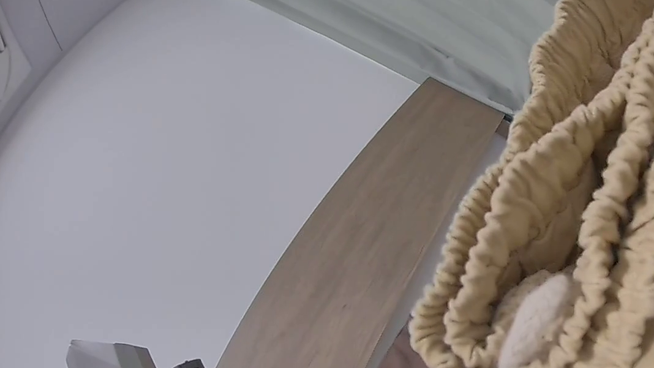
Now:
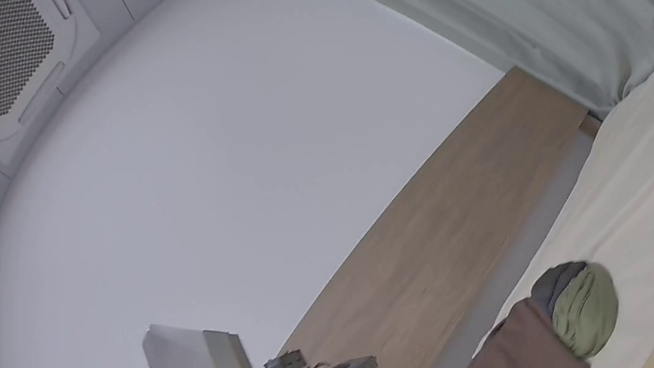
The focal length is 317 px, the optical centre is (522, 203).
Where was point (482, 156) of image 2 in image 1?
[397, 167]
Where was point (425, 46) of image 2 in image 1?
[341, 62]
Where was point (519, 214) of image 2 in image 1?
[436, 222]
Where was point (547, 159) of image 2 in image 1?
[463, 165]
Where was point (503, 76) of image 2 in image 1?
[417, 87]
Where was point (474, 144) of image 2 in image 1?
[389, 156]
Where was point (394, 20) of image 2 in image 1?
[310, 38]
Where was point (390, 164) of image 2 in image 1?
[307, 182]
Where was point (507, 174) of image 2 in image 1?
[422, 183]
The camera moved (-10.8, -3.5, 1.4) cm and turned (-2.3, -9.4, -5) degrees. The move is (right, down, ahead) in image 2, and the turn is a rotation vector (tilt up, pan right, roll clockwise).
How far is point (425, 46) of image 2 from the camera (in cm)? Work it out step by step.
Match in image 1: (341, 62)
Lens distortion: too large to triangulate
Estimated depth ≈ 132.0 cm
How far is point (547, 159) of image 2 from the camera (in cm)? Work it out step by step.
Match in image 1: (463, 165)
Lens distortion: small
Without the rotation = (463, 165) rotated by (2.3, 9.4, 5) degrees = (519, 150)
Disparity in x = 519 − 547 = -28 px
Pixels from centre = 519 − 522 = -3 px
Depth = (focal length × move right − pixels from centre × move ahead) ÷ disparity = (317 × (-10.8) − (-3) × 1.4) ÷ (-28) = (-3423.6 − (-4.2)) ÷ (-28) = -3419.4 ÷ (-28) = 122.1 cm
